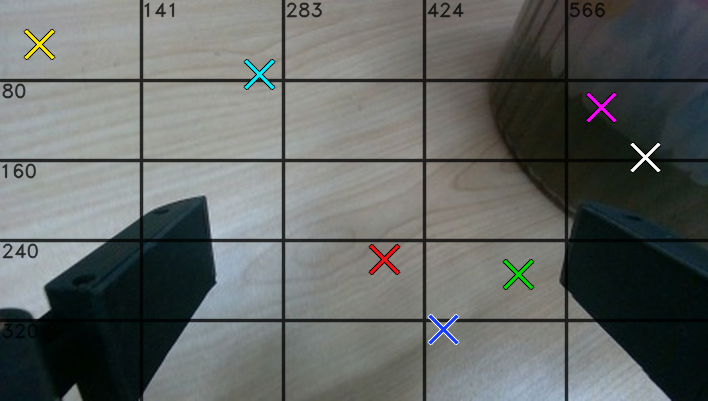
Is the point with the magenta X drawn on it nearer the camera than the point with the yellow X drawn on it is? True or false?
true
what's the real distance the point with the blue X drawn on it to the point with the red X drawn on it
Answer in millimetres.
approximately 33 mm
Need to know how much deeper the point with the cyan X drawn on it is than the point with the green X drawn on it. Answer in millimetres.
approximately 45 mm
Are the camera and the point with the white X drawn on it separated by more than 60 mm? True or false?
true
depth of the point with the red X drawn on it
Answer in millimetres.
approximately 141 mm
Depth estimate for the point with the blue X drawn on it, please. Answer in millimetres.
approximately 129 mm
